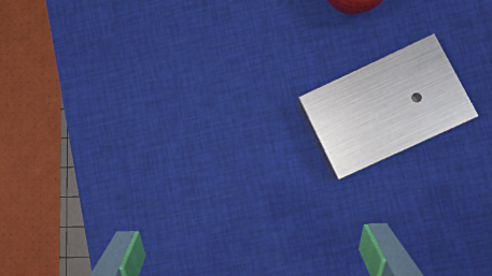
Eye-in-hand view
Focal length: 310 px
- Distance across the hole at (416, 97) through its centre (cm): 0.6
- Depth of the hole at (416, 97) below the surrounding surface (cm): 0.7
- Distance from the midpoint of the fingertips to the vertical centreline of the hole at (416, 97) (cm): 11.5
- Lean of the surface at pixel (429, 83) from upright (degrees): 90
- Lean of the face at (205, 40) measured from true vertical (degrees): 90
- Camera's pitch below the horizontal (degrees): 80
